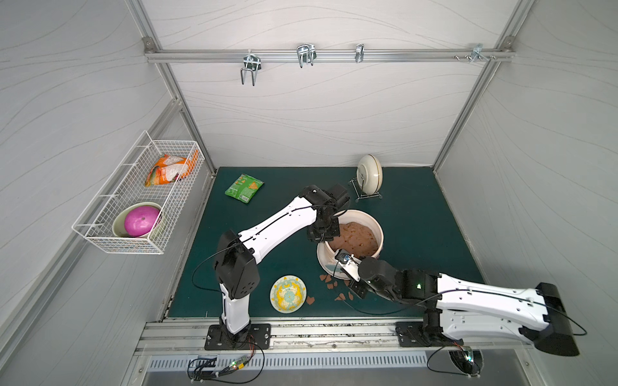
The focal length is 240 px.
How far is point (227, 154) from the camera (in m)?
1.20
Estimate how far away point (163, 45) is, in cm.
81.8
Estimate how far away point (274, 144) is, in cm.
115.0
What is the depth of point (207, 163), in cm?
119.0
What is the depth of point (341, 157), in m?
1.22
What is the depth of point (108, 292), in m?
0.63
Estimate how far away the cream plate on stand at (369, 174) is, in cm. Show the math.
Physical size ≈ 17.7 cm
Endpoints: (369, 154), (369, 195)
Size in the image = 195 − 154 = 41 px
Distance = focal length × physical size ÷ size in the image = 240 × 17.7 ÷ 41 = 103.6 cm
